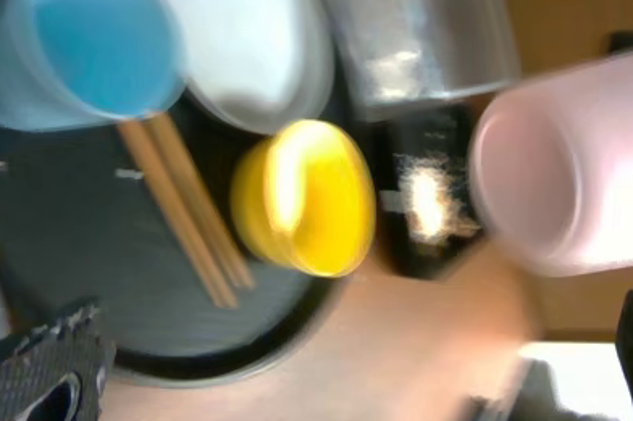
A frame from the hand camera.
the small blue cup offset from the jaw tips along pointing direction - 19.0cm
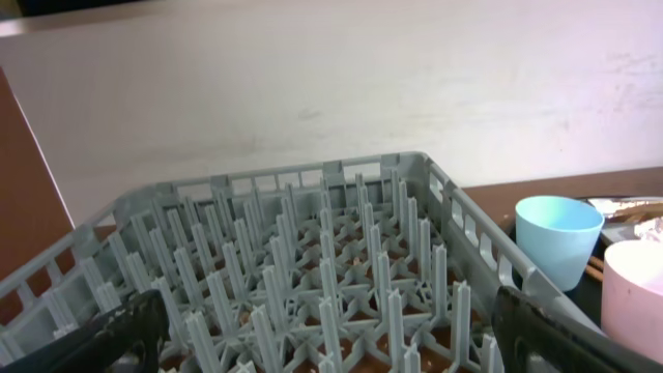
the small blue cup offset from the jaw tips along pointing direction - 20.0cm
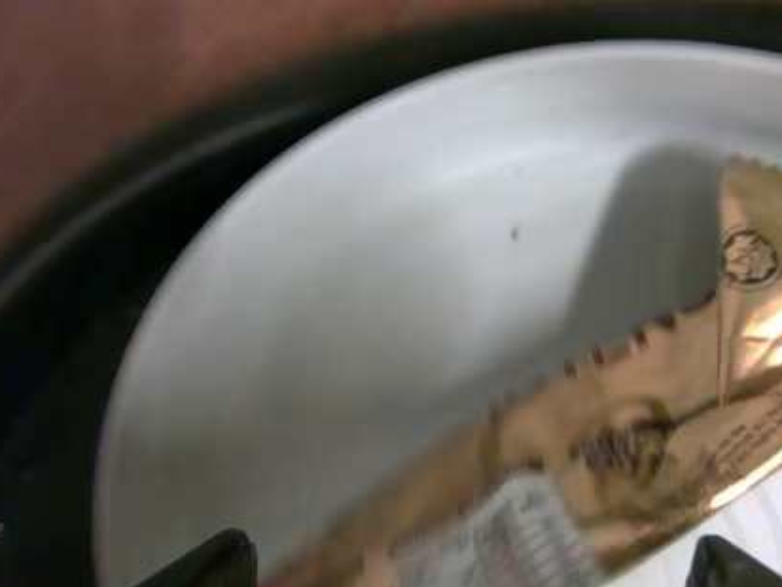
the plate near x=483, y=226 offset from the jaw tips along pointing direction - 4.0cm
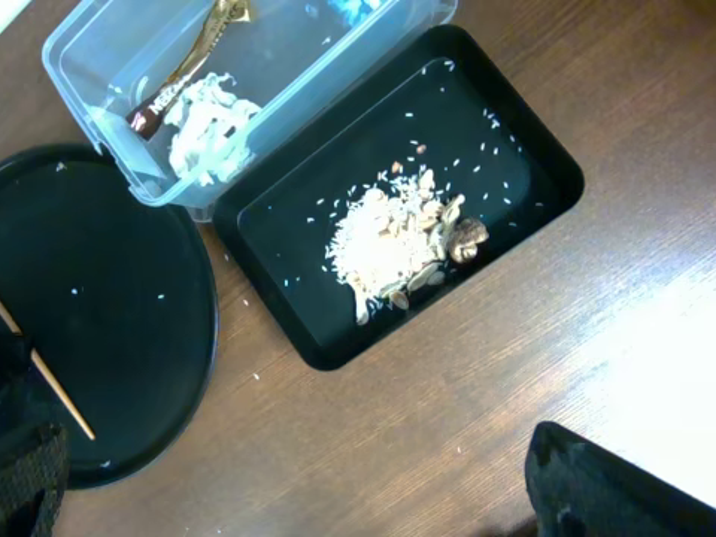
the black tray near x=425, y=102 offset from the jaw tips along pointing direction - 38.7cm
